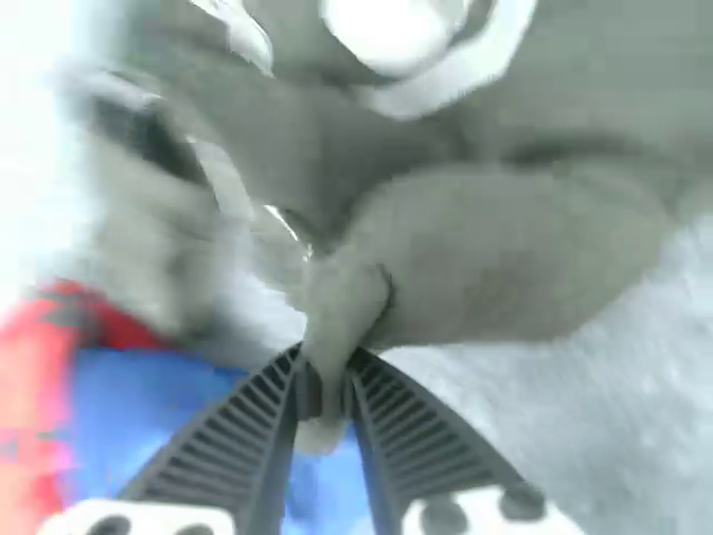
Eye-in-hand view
> How much distance separates the camera from the surface at (689, 70)? Reply in plain English.
Close to 15.2 centimetres.
> Range to the surface at (687, 419)? Reply in plain English.
It's 18.8 centimetres away.
> What depth would a depth sensor at the camera report for the surface at (351, 458)? Reply in plain English.
Depth: 18.9 centimetres.
> What's the range from the camera to the surface at (323, 401)? Reply in plain English.
Roughly 12.2 centimetres from the viewpoint.
